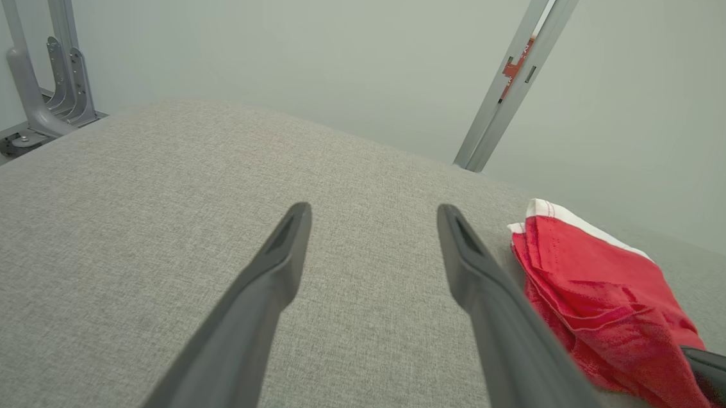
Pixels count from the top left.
> How far does the camera sit from the spot at pixel column 475, row 67?
A. 1332mm
B. 631mm
B.
> Nearer to camera: the spot at pixel column 332, row 367, or the spot at pixel column 238, row 137?
A. the spot at pixel column 332, row 367
B. the spot at pixel column 238, row 137
A.
> Which object has the greater depth, the spot at pixel column 42, row 250 or the spot at pixel column 414, row 57?
A. the spot at pixel column 42, row 250
B. the spot at pixel column 414, row 57
B.
> Find which of the spot at pixel column 212, row 204 and the spot at pixel column 432, row 114 lies farther from the camera.
A. the spot at pixel column 432, row 114
B. the spot at pixel column 212, row 204
A.
> What is the distance between the spot at pixel column 475, row 67 and the spot at pixel column 432, row 114, measured point to point?
A. 128mm
B. 199mm
C. 310mm
A.
